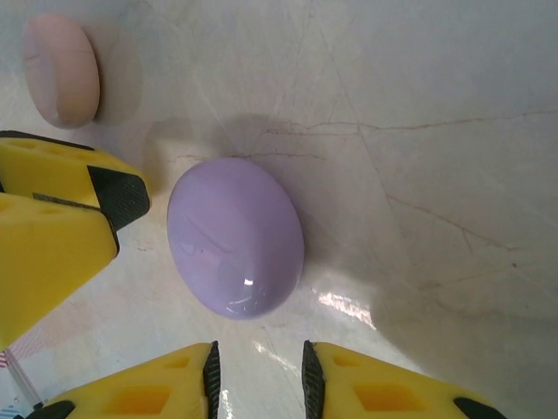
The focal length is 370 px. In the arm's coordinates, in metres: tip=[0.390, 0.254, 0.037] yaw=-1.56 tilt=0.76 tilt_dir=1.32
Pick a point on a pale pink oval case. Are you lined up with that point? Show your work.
Pale pink oval case: pixel (61, 67)
Going straight down, the gripper lands at: (318, 321)
Error right in the image ~ -0.117 m
Error up in the image ~ 0.081 m
Image right, in the arm's axes = (cos(yaw), sin(yaw)) = (cos(-1.56), sin(-1.56)) = (0.011, -1.000)
Image up, in the arm's axes = (-sin(yaw), cos(yaw)) = (1.000, 0.011)
Move = error right * image right + error up * image up = -0.117 * (0.011, -1.000) + 0.081 * (1.000, 0.011) = (0.080, 0.118) m
New position = tip + move = (0.390, 0.254) + (0.080, 0.118) = (0.470, 0.372) m
Length of the move = sqrt(0.080**2 + 0.118**2) = 0.143 m
Lined up (within 0.02 m)? 0.143 >= 0.02, so no
